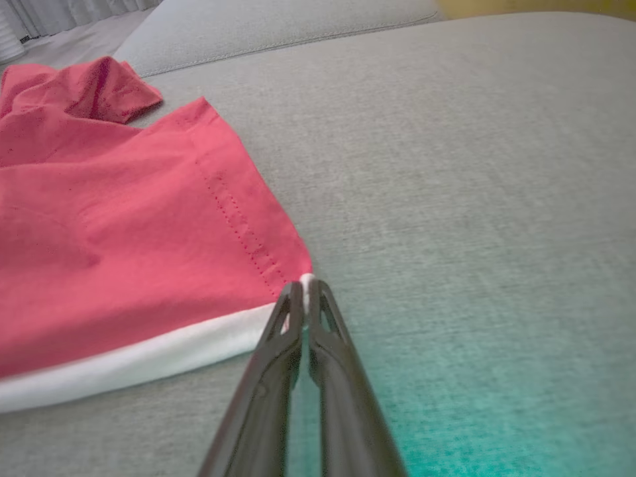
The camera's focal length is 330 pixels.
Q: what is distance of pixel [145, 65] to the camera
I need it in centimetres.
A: 47.2 cm
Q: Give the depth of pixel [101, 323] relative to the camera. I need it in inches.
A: 4.0 in
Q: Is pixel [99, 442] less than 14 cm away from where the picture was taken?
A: yes
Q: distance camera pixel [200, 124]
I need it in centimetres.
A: 16.3 cm
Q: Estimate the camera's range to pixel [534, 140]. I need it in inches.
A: 6.2 in
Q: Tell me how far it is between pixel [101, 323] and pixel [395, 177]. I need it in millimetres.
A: 126 mm
